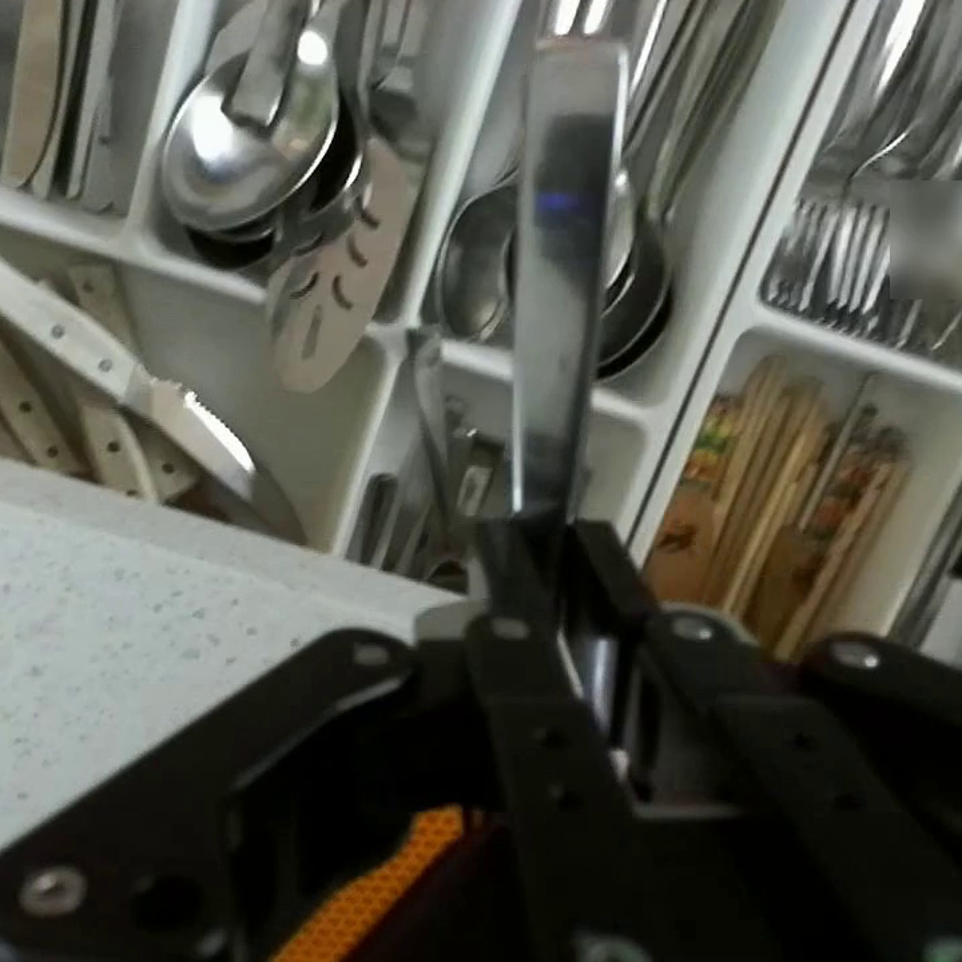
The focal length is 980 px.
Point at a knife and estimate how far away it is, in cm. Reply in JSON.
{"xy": [48, 318], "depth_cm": 40.9}
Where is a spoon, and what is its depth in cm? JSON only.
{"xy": [238, 165], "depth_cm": 38.8}
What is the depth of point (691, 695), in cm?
11.1
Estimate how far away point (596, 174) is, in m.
0.14
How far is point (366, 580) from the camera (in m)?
0.34
